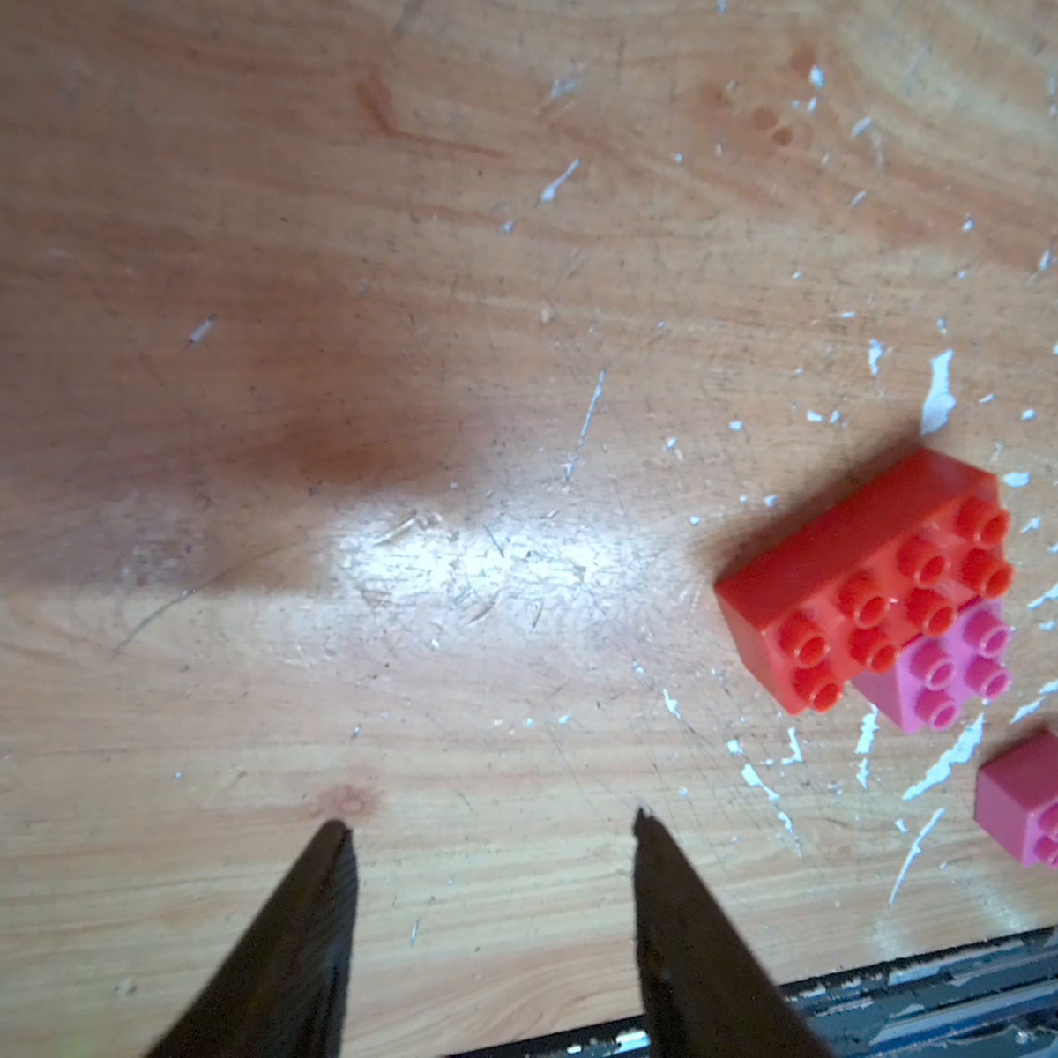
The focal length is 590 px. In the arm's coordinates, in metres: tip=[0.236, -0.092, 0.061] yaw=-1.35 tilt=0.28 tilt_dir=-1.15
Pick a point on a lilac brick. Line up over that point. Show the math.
Lilac brick: at (947, 670)
Where the gripper would land: (428, 659)
Error right in the picture ≈ 0.129 m
Error up in the picture ≈ -0.011 m
Picture right, in the arm's axes = (cos(yaw), sin(yaw)) = (cos(-1.35), sin(-1.35)) = (0.219, -0.976)
Picture up, in the arm's axes = (-sin(yaw), cos(yaw)) = (0.976, 0.219)
Move = error right × picture right + error up × picture up = 0.129 × (0.219, -0.976) + (-0.011) × (0.976, 0.219) = (0.018, -0.128) m
New position = tip + move = (0.236, -0.092) + (0.018, -0.128) = (0.254, -0.220) m
Distance to move = √(0.018² + (-0.128)²) = 0.129 m
Lined up to begin with (within 0.02 m)? 0.129 ≥ 0.02, so no
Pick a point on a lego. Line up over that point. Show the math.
Lego: at (1041, 795)
Where the gripper would land: (428, 659)
Error right in the picture ≈ 0.207 m
Error up in the picture ≈ -0.082 m
Picture right, in the arm's axes = (cos(yaw), sin(yaw)) = (cos(-1.35), sin(-1.35)) = (0.219, -0.976)
Picture up, in the arm's axes = (-sin(yaw), cos(yaw)) = (0.976, 0.219)
Move = error right × picture right + error up × picture up = 0.207 × (0.219, -0.976) + (-0.082) × (0.976, 0.219) = (-0.035, -0.220) m
New position = tip + move = (0.236, -0.092) + (-0.035, -0.220) = (0.201, -0.312) m
Distance to move = √((-0.035)² + (-0.220)²) = 0.223 m
Lined up to begin with (within 0.02 m)? 0.223 ≥ 0.02, so no
